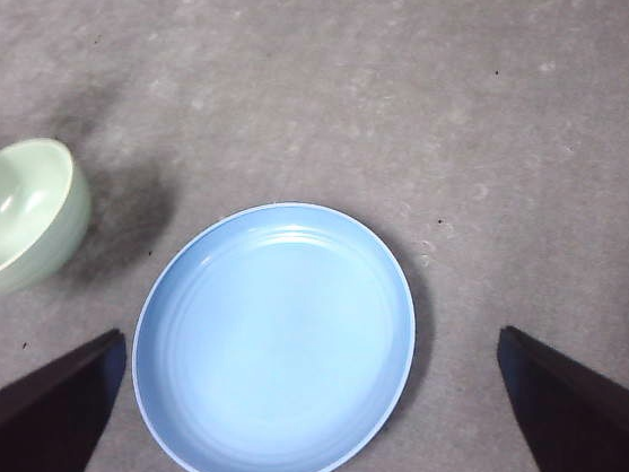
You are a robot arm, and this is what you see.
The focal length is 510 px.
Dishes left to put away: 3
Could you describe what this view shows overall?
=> A round blue plate and a pale green bowl, partly cut off at the left edge, rest on a mottled grey surface. Two dark gripper fingers reach in from the lower left and lower right.
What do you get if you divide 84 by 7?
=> 12
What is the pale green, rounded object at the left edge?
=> A bowl
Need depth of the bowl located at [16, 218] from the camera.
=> 429 millimeters
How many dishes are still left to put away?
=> 3 dishes
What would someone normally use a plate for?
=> A plate is normally used for serving and eating food.
